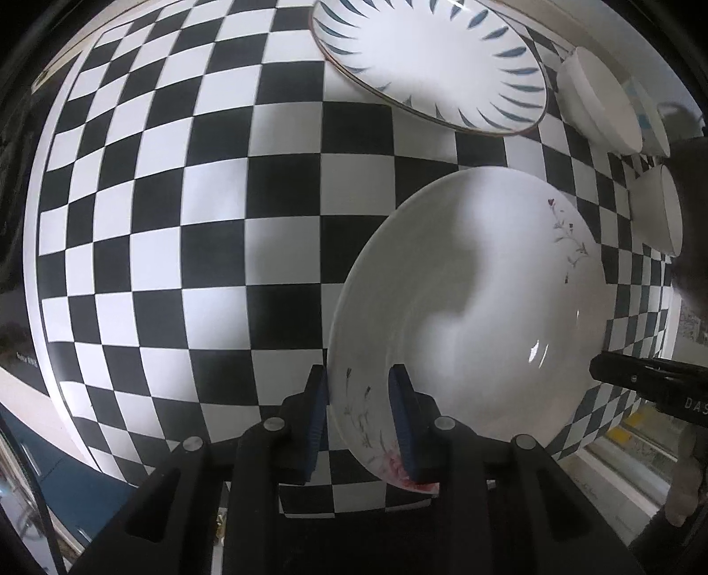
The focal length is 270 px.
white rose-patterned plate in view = yes
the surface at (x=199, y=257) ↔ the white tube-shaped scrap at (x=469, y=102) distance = not found
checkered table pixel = (x=177, y=222)
